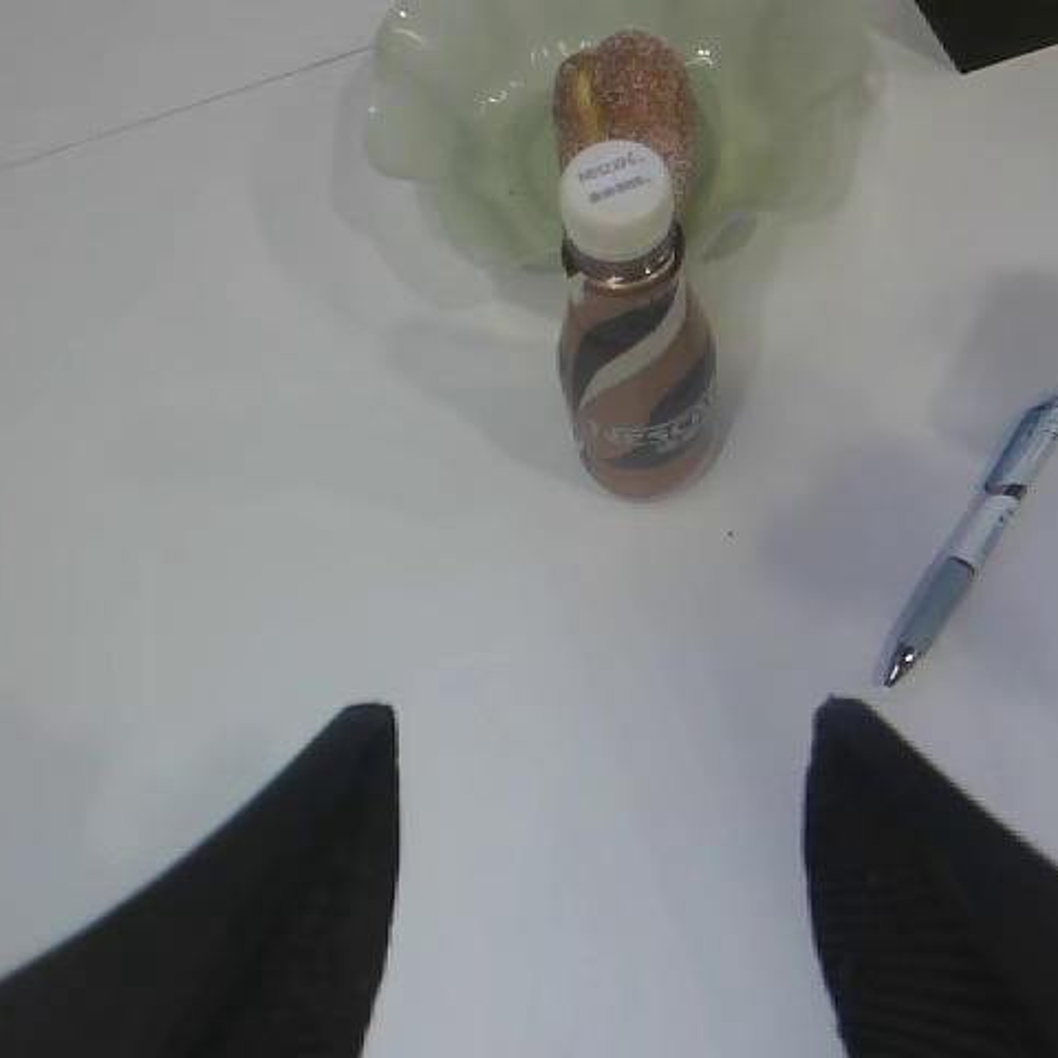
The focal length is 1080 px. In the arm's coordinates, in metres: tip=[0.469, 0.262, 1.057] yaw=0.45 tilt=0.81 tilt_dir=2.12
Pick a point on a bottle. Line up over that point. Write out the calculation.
Bottle: pixel (635, 336)
Going straight down, the gripper lands at: (668, 933)
Error right in the picture ≈ -0.003 m
Error up in the picture ≈ 0.168 m
Picture right, in the arm's axes = (cos(yaw), sin(yaw)) = (cos(0.45), sin(0.45)) = (0.900, 0.435)
Picture up, in the arm's axes = (-sin(yaw), cos(yaw)) = (-0.435, 0.900)
Move = error right * picture right + error up * picture up = -0.003 * (0.900, 0.435) + 0.168 * (-0.435, 0.900) = (-0.076, 0.150) m
Goal = tip + move = (0.469, 0.262) + (-0.076, 0.150) = (0.393, 0.412) m
Length of the move = sqrt((-0.076)^2 + 0.150^2) = 0.168 m
Lined up before the move (within 0.02 m)? 0.168 >= 0.02, so no
